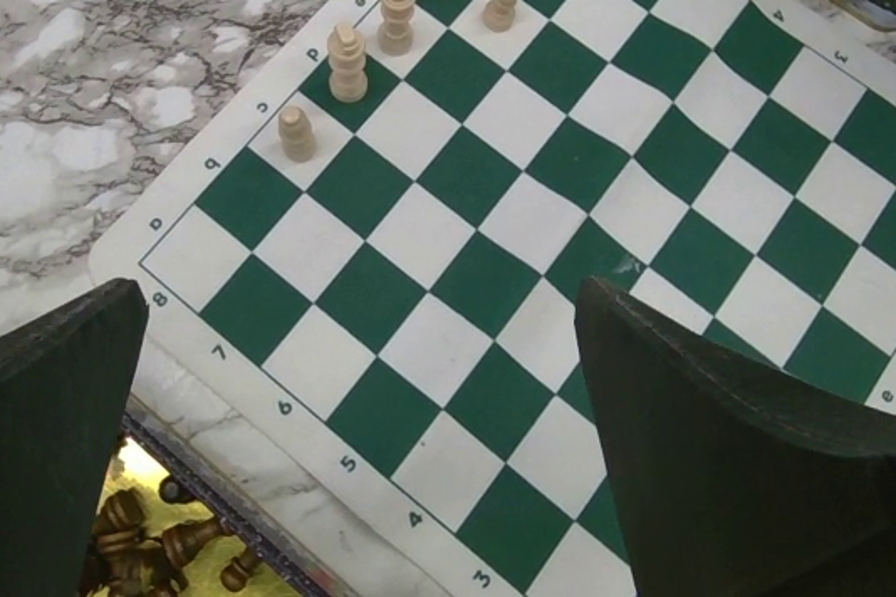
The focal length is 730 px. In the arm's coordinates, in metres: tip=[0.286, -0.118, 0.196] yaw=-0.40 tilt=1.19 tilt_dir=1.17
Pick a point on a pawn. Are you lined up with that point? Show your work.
Pawn: pixel (502, 2)
Where the gripper would land, going straight down: (366, 375)
Offset right in the picture ~ 0.064 m
Offset up in the picture ~ 0.172 m
Picture right, in the arm's axes = (cos(yaw), sin(yaw)) = (cos(-0.40), sin(-0.40)) = (0.921, -0.389)
Picture up, in the arm's axes = (-sin(yaw), cos(yaw)) = (0.389, 0.921)
Move = offset right * picture right + offset up * picture up = 0.064 * (0.921, -0.389) + 0.172 * (0.389, 0.921) = (0.126, 0.134) m
Goal = tip + move = (0.286, -0.118) + (0.126, 0.134) = (0.412, 0.016) m
Distance to move = sqrt(0.126**2 + 0.134**2) = 0.184 m
Lined up (within 0.02 m)? 0.184 >= 0.02, so no
